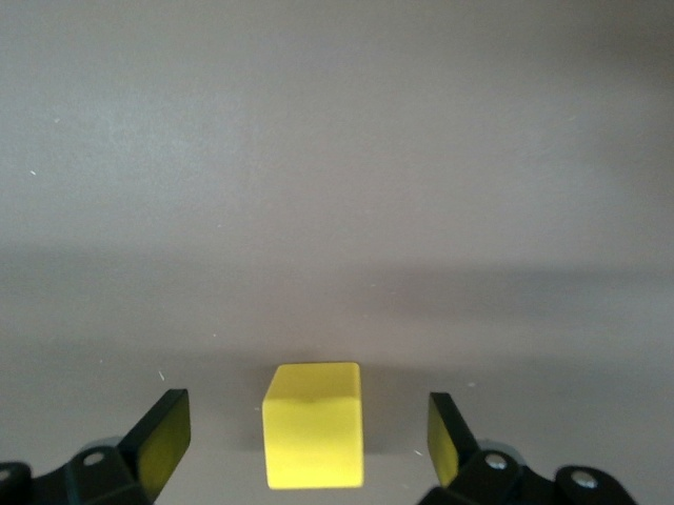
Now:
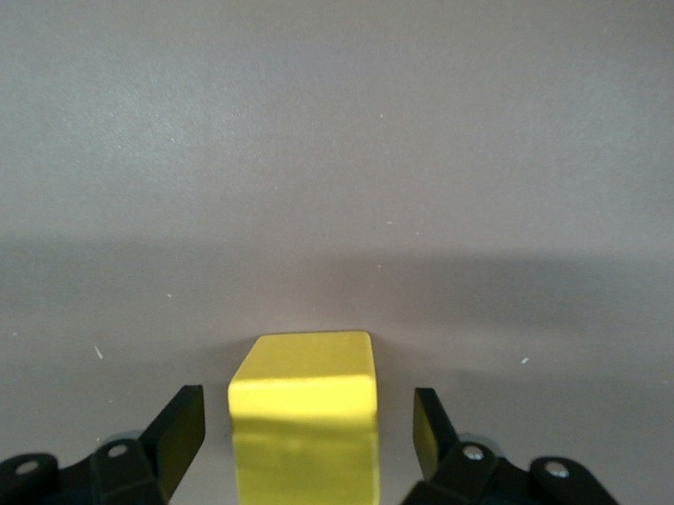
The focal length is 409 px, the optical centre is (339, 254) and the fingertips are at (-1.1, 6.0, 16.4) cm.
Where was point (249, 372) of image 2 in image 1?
[274, 393]
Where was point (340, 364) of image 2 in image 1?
[335, 388]
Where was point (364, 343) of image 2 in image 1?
[353, 371]
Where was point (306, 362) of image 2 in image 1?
[313, 386]
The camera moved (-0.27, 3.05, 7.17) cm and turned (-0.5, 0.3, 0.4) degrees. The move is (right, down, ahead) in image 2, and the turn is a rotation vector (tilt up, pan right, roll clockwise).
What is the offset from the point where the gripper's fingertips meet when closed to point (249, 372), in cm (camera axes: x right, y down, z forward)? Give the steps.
Match in image 1: (274, 393)
Lens distortion: small
Corrected for the turn = (274, 393) rotated by (0.5, -0.3, -0.4) degrees = (273, 390)
Shift in x = 273 - 249 = 24 px
Pixels from centre = 273 - 339 = -66 px
Depth = (focal length * move right - pixels from centre * move ahead) / shift = (409 * (-0.27) - (-66) * 7.17) / 24 = (-110.43 - (-473.22)) / 24 = 362.79 / 24 = 15.1 cm
Right of the camera = (x - centre x) * depth / focal length = (249 - 339) * 15.1 / 409 = -3.3 cm
Down from the camera = (y - centre y) * depth / focal length = (372 - 254) * 15.1 / 409 = 4.4 cm
Offset = (right, down, depth) - fingertips = (-3.3, 4.4, 15.1) - (-1.1, 6.0, 16.4) = (-2.2, -1.6, -1.3) cm
Between the fingers? maybe
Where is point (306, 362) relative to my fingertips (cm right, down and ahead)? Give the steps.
Match in image 1: (313, 386)
Lens distortion: small, but the parallax is too slight for a reliable depth
Estimated depth: about 15.2 cm
Right of the camera = (x - centre x) * depth / focal length = (306 - 339) * 15.2 / 409 = -1.2 cm
Down from the camera = (y - centre y) * depth / focal length = (362 - 254) * 15.2 / 409 = 4.0 cm
Offset = (right, down, depth) - fingertips = (-1.2, 4.0, 15.2) - (-1.1, 6.0, 16.4) = (-0.1, -2.0, -1.2) cm
Between the fingers? no
